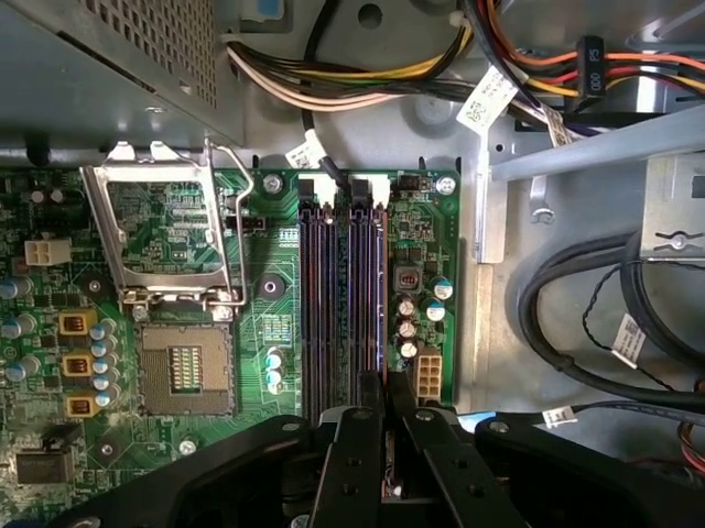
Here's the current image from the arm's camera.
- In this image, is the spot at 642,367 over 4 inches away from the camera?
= Yes.
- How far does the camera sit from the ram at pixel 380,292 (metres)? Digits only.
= 0.175
